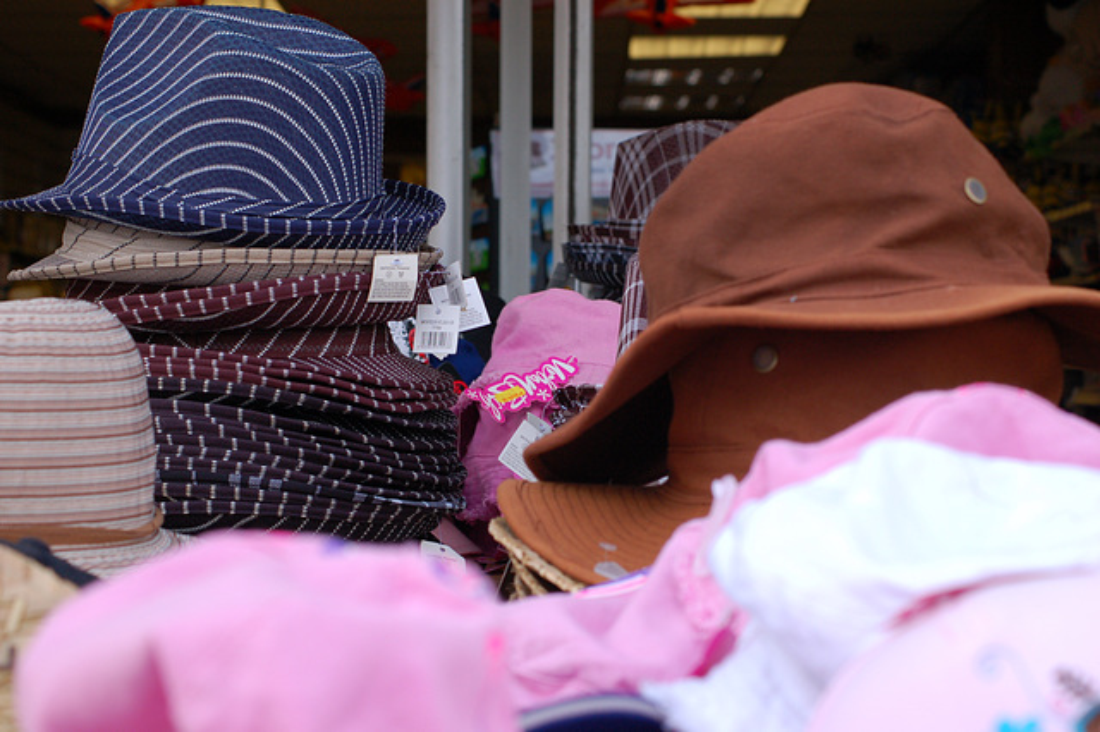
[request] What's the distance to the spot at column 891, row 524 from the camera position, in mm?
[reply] 534mm
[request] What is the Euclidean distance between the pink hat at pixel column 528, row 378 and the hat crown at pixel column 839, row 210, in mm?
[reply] 360mm
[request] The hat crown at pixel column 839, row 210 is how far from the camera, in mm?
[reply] 693mm
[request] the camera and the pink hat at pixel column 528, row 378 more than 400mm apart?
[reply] yes
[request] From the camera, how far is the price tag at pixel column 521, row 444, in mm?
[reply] 986mm
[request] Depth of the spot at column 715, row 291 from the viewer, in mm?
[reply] 708mm
